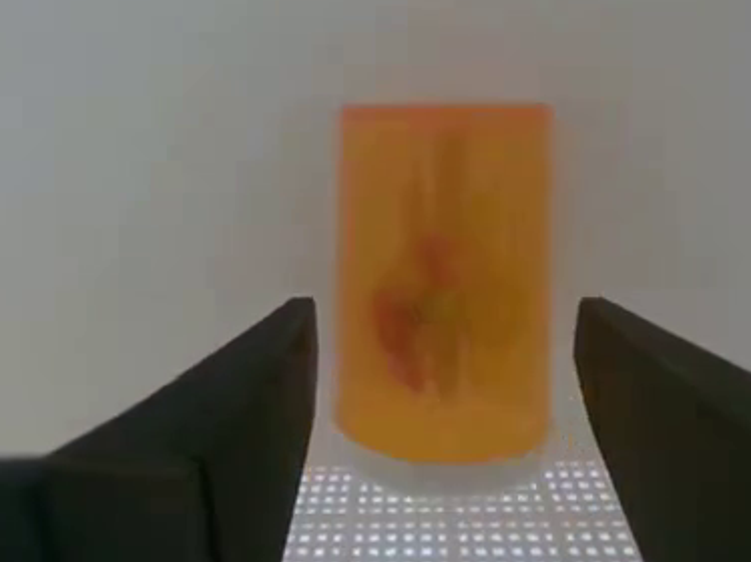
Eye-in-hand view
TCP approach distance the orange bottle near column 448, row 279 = 30 millimetres
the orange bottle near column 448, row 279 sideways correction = 5 millimetres to the right
